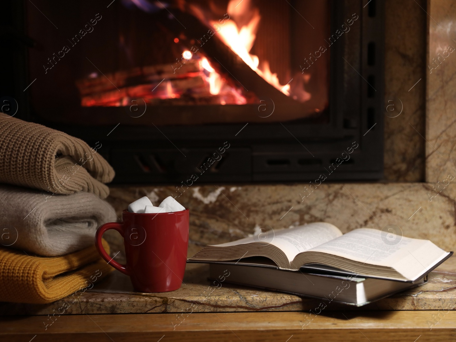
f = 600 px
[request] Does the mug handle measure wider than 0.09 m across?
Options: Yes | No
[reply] No
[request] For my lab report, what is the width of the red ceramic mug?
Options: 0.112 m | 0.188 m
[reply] 0.112 m
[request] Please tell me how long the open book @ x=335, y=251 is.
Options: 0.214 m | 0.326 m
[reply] 0.326 m
